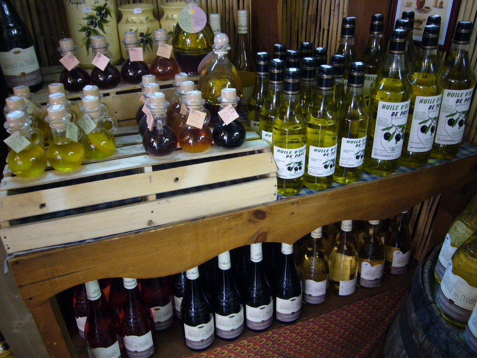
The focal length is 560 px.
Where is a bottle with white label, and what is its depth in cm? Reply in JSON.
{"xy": [389, 110], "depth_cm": 115.5}
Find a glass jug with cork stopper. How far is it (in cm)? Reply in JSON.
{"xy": [23, 146], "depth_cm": 101.2}
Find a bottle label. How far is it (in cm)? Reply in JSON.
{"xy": [390, 130], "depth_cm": 117.1}
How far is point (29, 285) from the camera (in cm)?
103.0
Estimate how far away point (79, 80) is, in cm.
120.9
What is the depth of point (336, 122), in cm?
115.9
